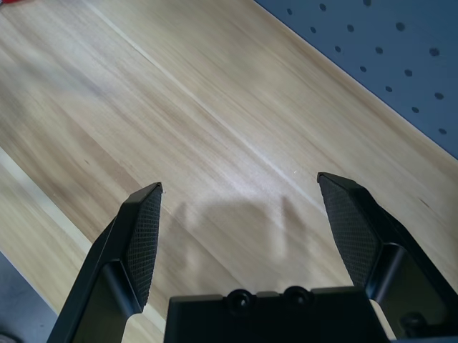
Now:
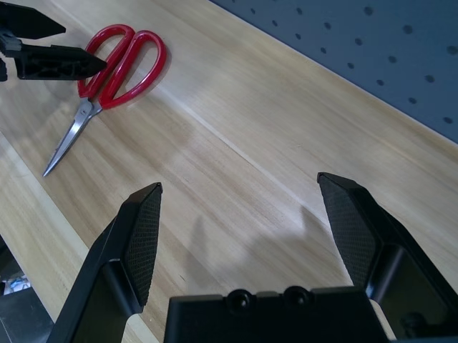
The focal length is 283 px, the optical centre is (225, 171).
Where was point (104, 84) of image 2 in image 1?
out of view
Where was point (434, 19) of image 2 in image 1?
out of view
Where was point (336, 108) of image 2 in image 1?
[233, 19]
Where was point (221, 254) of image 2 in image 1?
[124, 144]
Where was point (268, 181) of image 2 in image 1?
[168, 82]
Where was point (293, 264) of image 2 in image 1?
[186, 151]
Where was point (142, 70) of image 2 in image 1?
out of view
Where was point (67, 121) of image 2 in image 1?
out of view
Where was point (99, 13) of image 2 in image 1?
out of view
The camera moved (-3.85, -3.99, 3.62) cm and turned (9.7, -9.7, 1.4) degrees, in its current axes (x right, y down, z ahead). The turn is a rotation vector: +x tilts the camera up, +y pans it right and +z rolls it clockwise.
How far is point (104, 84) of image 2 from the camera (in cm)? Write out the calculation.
Same point in image 1: out of view, so can't triangulate
Estimated depth ≈ 25.7 cm
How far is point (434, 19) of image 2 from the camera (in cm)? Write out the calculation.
Same point in image 1: out of view, so can't triangulate
Estimated depth ≈ 13.6 cm
